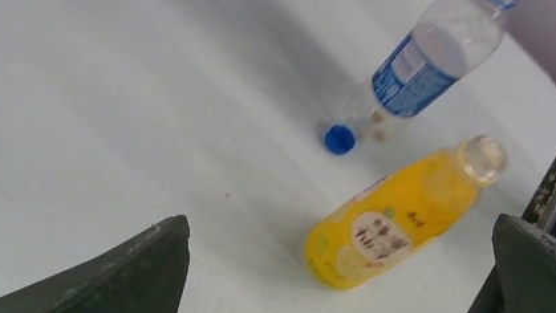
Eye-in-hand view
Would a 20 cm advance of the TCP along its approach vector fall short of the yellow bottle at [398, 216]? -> nope
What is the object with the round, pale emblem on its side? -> A yellow bottle
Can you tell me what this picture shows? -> Two dark gripper fingers are over a pale surface that holds a yellow bottle, a clear bottle with a blue label and a small round blue object.
